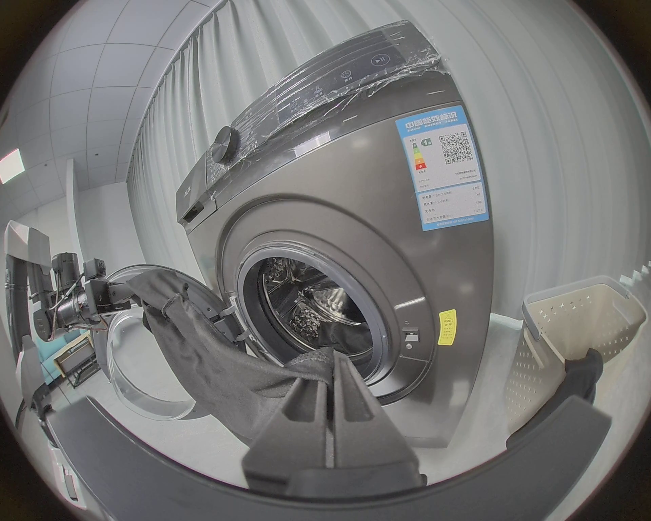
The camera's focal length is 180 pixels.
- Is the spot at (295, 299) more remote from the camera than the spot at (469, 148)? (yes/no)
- yes
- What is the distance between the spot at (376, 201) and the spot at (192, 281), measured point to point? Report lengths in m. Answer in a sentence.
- The spot at (376, 201) and the spot at (192, 281) sit about 0.422 metres from each other.
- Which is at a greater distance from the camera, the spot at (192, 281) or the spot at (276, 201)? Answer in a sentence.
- Of the pair the spot at (192, 281) and the spot at (276, 201), the one farther out is the spot at (192, 281).
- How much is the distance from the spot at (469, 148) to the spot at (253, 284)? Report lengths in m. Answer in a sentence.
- The spot at (253, 284) lies at a distance from the spot at (469, 148) of about 0.428 metres.
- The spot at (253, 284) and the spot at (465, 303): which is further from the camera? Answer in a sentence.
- Of the spot at (253, 284) and the spot at (465, 303), the more distant from the viewpoint is the spot at (253, 284).
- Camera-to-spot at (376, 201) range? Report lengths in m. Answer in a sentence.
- Measured from the camera, the spot at (376, 201) is 0.181 metres away.
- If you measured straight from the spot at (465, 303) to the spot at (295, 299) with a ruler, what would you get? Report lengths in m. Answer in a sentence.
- The actual distance between the spot at (465, 303) and the spot at (295, 299) is close to 0.584 metres.
